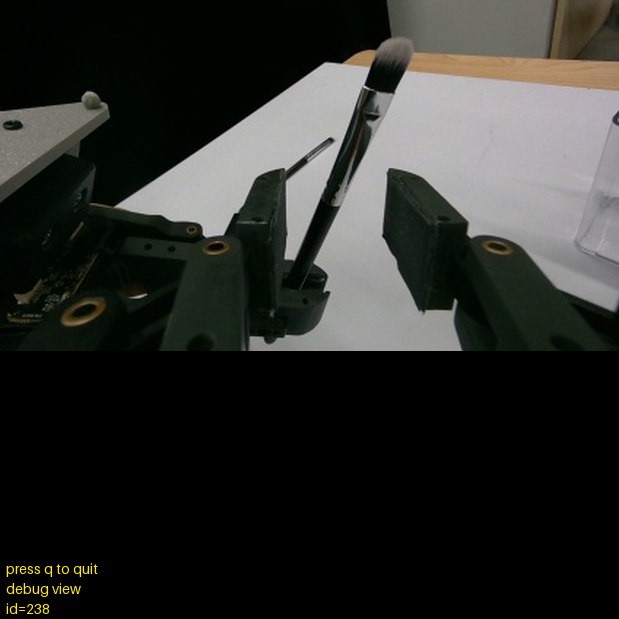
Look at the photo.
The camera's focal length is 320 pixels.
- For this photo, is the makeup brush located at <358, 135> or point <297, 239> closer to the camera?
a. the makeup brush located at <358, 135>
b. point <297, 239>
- a
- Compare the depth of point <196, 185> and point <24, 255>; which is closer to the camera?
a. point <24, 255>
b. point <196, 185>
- a
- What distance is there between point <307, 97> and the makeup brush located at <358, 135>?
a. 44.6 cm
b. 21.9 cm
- a
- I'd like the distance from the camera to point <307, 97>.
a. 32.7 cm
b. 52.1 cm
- b
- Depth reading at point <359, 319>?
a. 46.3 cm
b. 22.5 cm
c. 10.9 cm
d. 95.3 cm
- b
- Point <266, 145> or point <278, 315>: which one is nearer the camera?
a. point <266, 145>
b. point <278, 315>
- b
